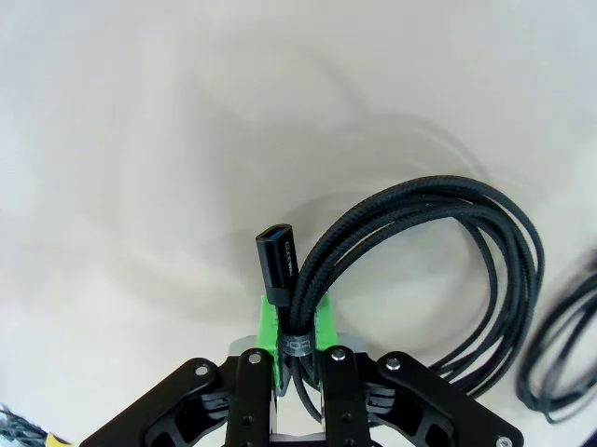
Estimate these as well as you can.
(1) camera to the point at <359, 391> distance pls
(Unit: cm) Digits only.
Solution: 8.7
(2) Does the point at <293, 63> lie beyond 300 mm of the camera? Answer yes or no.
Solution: No
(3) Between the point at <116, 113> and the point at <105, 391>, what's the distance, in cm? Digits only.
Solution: 19.2
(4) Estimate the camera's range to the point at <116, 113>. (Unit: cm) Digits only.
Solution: 13.7
